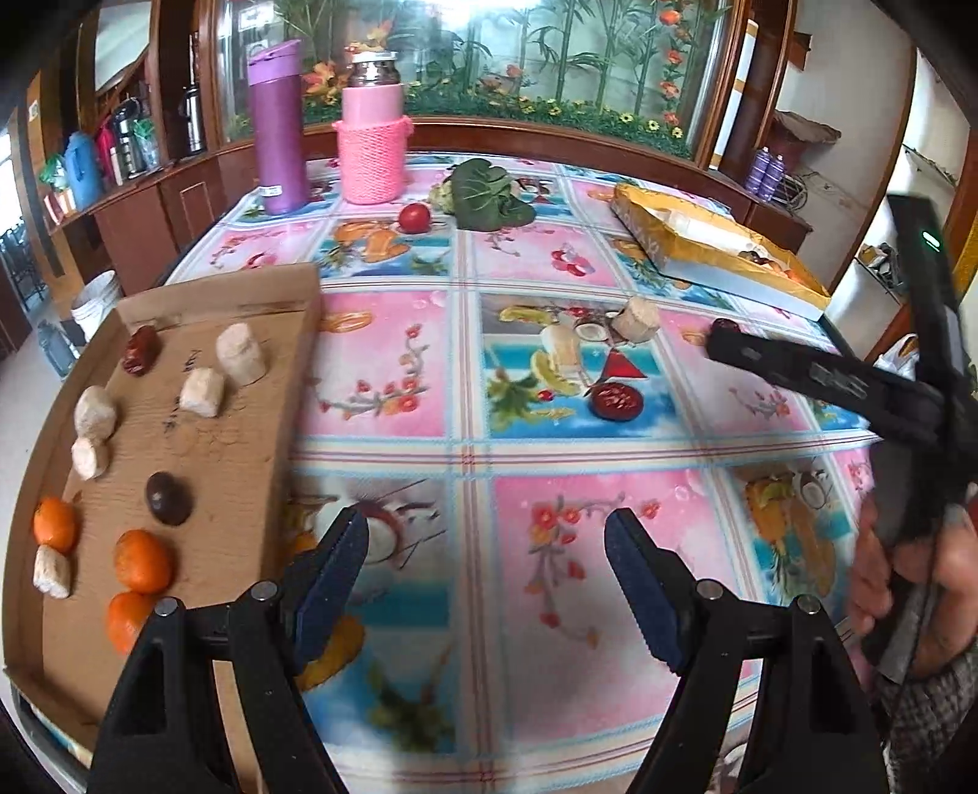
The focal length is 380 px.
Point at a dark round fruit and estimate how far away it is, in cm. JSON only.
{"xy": [612, 400], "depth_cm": 20.0}
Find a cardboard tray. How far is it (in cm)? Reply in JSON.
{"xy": [232, 458], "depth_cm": 16.3}
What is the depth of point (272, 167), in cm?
31.2
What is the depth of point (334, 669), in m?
0.12
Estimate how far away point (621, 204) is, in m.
0.40
